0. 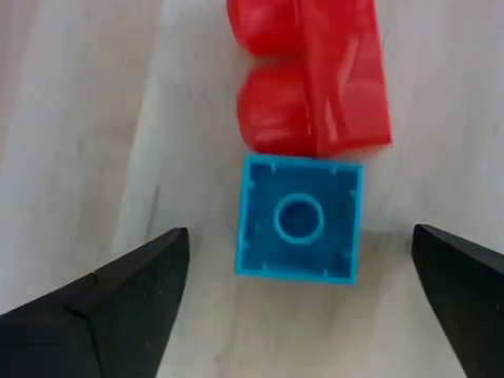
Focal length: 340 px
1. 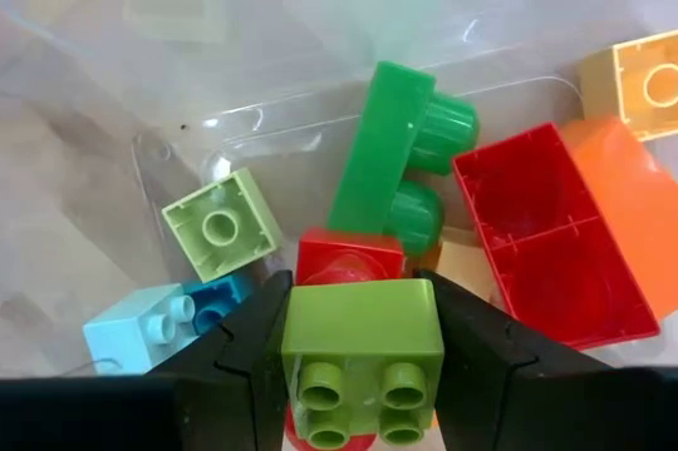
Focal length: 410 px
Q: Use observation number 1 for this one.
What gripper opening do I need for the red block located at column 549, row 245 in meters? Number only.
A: 0.033
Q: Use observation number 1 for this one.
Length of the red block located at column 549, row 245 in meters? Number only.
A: 0.064
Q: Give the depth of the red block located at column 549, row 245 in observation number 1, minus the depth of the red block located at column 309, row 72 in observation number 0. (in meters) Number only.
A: 0.031
